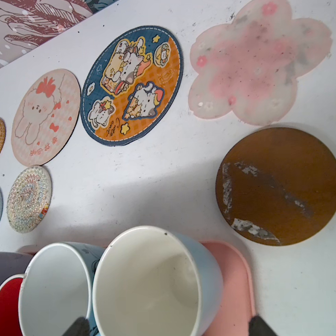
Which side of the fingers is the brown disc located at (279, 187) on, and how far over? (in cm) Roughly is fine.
10 right
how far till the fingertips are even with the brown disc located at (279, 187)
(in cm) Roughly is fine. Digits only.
14
